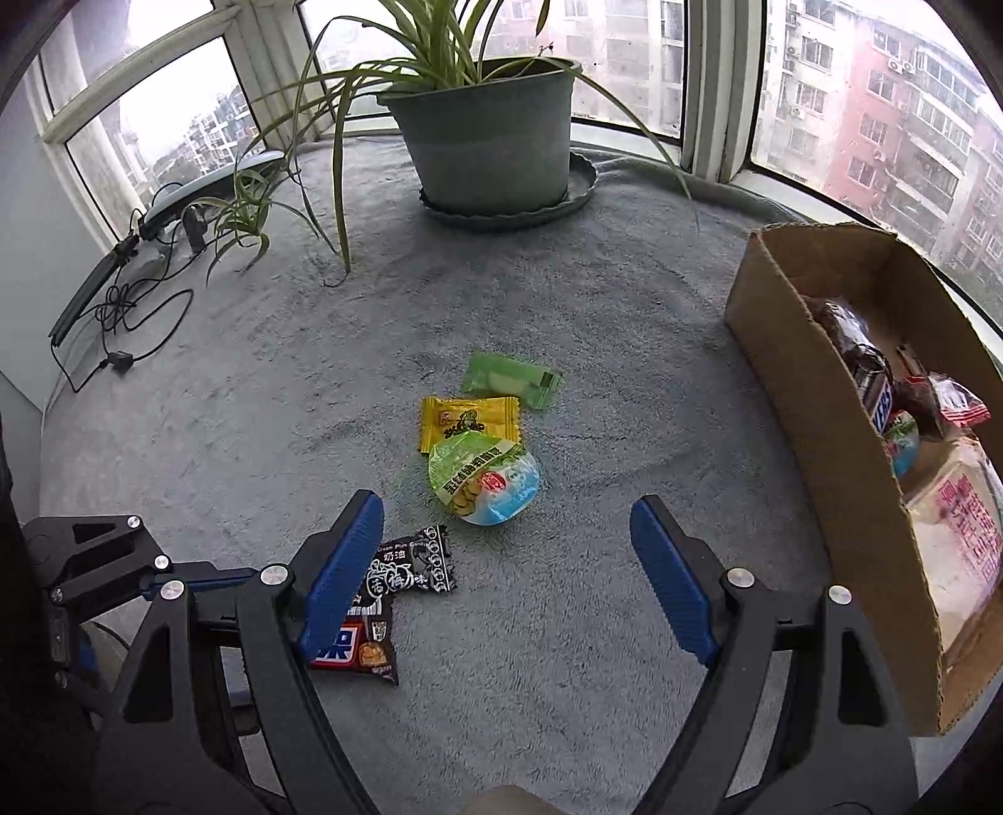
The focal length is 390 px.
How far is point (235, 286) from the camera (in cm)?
30.4
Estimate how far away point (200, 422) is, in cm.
21.3
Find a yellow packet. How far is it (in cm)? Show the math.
Pixel: (444, 417)
Edge pixels: (420, 425), (518, 424)
Size in the image = √((518 − 420)² + (425 − 424)²) = 98 px
True size ≈ 4.7 cm
Depth = focal length × true size / size in the image = 390 × 4.7 / 98 = 18.7 cm
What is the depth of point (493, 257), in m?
0.253
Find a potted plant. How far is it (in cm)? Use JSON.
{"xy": [486, 128], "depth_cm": 20.3}
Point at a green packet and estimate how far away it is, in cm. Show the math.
Pixel: (489, 372)
Edge pixels: (467, 370), (554, 391)
Size in the image = √((554 − 467)² + (391 − 370)²) = 89 px
True size ≈ 4.6 cm
Depth = focal length × true size / size in the image = 390 × 4.6 / 89 = 20.2 cm
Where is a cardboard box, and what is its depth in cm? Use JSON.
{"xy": [795, 369], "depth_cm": 13.5}
